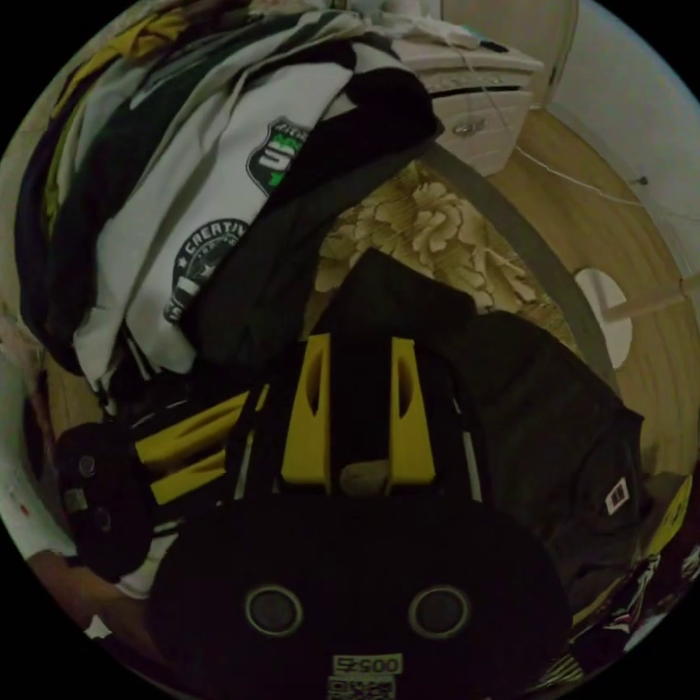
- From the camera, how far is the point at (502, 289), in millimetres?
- Approximately 210 millimetres.
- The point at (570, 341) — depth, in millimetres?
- Somewhere near 198 millimetres.
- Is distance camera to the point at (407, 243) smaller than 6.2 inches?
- no
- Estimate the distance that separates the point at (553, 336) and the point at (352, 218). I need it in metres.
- Estimated: 0.286 metres.
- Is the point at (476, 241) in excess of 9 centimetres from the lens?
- yes
